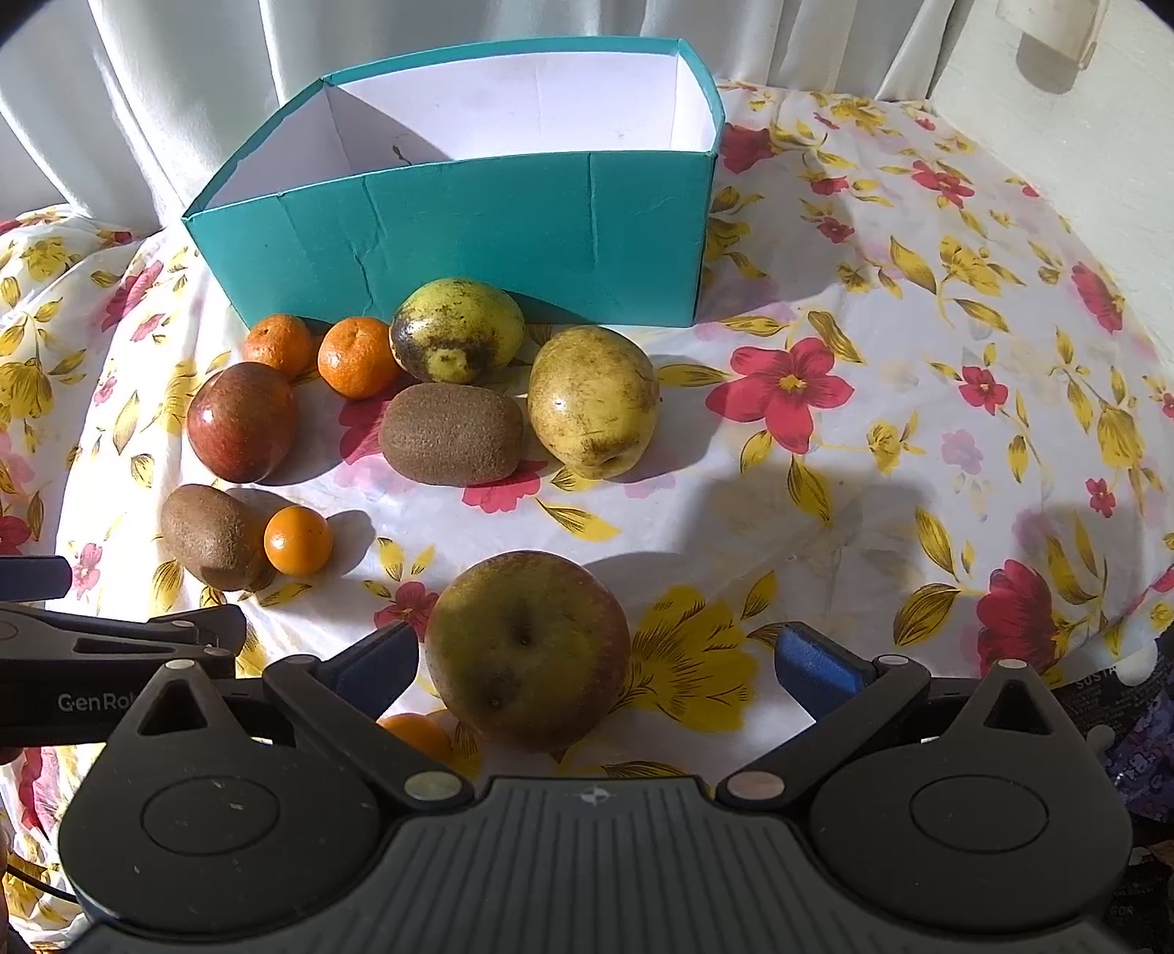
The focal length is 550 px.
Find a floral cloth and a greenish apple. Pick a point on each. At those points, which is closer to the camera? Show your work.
Floral cloth: pixel (844, 514), depth: about 23.7 cm
Greenish apple: pixel (527, 654), depth: about 16.3 cm
Compare the depths: 16.3 < 23.7
Closer to the camera: greenish apple
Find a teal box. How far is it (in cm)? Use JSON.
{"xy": [514, 228], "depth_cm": 23.1}
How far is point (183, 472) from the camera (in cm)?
25.9
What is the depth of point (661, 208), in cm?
21.9
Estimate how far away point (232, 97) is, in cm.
31.5
